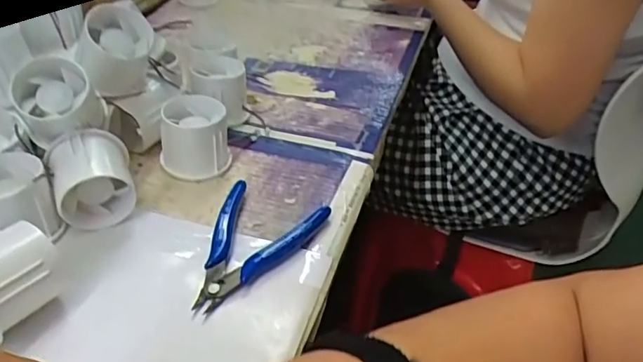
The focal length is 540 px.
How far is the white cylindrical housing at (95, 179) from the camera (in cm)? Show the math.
Opposite edges: (77, 130), (104, 228)
True size ≈ 7.4 cm
Apparent size = sqrt((104 - 77)^2 + (228 - 130)^2) = 102 px
Depth = focal length * true size / apparent size = 540 * 7.4 / 102 = 39.2 cm
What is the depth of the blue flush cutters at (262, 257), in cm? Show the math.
Opposite edges: (244, 180), (204, 314)
True size ≈ 9.7 cm
Apparent size = sqrt((244 - 204)^2 + (314 - 180)^2) = 140 px
Depth = focal length * true size / apparent size = 540 * 9.7 / 140 = 37.4 cm
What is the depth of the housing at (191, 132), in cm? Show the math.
Opposite edges: (194, 94), (194, 181)
True size ≈ 7.2 cm
Apparent size = 181 - 94 = 87 px
Depth = focal length * true size / apparent size = 540 * 7.2 / 87 = 44.7 cm
